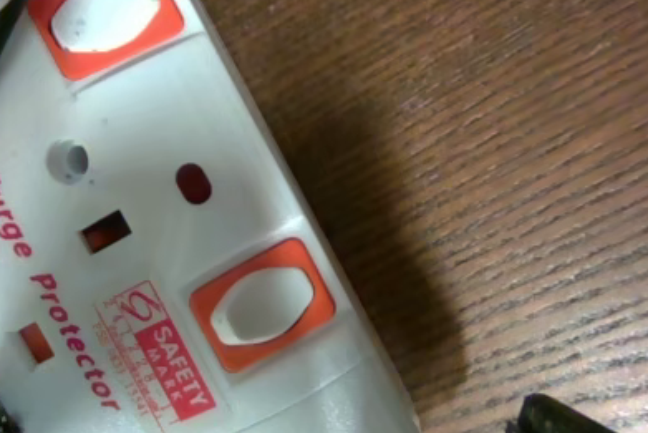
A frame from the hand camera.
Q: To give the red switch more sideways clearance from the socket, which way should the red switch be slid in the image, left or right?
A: right
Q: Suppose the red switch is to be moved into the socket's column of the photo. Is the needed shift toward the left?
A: yes
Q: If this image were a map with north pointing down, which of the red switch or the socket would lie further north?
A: the red switch
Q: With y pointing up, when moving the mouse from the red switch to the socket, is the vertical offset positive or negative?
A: positive
